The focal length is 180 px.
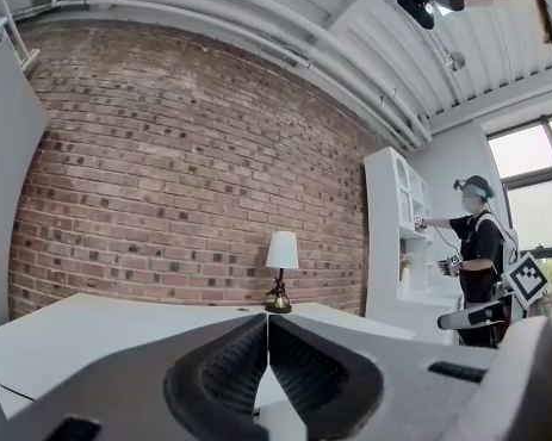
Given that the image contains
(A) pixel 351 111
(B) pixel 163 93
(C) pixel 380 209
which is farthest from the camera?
(A) pixel 351 111

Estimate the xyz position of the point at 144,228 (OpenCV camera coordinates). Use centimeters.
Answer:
(-56.4, 2.9, 66.3)

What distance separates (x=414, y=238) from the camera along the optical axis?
5.061 ft

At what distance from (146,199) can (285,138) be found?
89.9cm

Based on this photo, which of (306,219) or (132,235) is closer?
(132,235)

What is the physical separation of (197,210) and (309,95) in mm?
1329

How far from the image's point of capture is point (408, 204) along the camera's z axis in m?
1.294

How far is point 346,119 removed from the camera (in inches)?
62.17

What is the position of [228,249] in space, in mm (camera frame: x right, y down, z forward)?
(-230, 141, 841)

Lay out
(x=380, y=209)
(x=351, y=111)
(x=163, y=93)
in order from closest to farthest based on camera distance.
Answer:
(x=163, y=93) → (x=380, y=209) → (x=351, y=111)

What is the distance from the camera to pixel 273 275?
94.3cm

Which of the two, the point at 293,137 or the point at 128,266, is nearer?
the point at 128,266

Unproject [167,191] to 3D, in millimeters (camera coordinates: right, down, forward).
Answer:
(-492, -138, 734)

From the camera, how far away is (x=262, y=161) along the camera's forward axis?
1018mm

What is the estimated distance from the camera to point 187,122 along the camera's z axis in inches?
32.31

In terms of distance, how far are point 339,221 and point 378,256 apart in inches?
15.83

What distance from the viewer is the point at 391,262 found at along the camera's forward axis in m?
1.132

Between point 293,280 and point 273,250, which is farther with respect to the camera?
point 293,280

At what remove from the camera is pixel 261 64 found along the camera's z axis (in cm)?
115.8

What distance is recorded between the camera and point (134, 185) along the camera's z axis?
25.95 inches

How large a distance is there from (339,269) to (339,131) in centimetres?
116.0

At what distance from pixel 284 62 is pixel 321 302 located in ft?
6.272

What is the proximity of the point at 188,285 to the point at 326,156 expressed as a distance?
123.8cm
